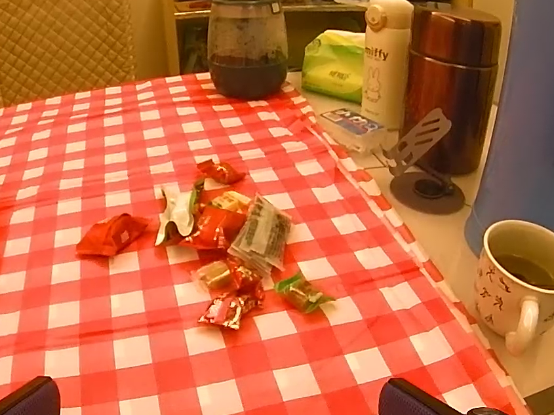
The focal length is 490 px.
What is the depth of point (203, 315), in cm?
38.6
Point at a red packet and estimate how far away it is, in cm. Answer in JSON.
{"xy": [106, 238], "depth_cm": 44.4}
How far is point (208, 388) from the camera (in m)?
0.336
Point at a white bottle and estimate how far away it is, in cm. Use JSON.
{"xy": [386, 45], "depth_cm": 57.1}
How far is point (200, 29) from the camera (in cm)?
121.0
